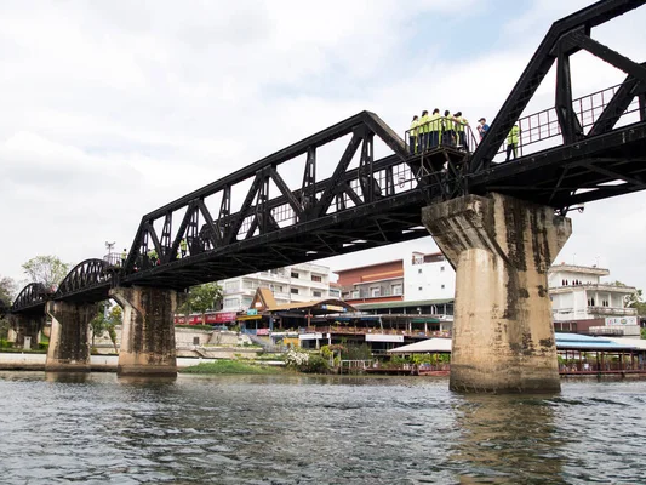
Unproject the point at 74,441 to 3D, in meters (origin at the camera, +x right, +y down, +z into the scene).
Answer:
(-5.34, 4.28, 13.33)

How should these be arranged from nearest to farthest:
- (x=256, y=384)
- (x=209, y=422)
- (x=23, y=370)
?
(x=209, y=422) < (x=256, y=384) < (x=23, y=370)

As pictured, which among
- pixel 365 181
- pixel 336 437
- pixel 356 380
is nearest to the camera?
pixel 336 437

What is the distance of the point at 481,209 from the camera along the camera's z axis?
941 inches

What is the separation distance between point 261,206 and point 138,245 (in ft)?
72.1

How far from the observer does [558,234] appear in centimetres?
2639

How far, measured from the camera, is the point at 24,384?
3878 centimetres

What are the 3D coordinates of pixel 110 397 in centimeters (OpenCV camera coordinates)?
(-970, 706, 2836)

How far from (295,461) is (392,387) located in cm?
3039

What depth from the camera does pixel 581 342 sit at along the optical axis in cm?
5972

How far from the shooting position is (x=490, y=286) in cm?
2384

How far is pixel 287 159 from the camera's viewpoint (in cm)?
3621

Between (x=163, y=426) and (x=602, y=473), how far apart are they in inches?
435

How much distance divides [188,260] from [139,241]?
13.3 metres

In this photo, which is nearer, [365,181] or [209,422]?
[209,422]

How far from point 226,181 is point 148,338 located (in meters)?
21.1

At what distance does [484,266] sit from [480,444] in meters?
12.5

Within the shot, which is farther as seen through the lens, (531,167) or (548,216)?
(548,216)

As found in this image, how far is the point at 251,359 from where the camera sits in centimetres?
7565

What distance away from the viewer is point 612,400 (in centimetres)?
2611

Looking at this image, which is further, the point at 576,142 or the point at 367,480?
the point at 576,142

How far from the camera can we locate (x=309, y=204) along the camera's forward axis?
1313 inches

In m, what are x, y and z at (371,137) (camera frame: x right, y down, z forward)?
(2.39, -5.18, 30.72)
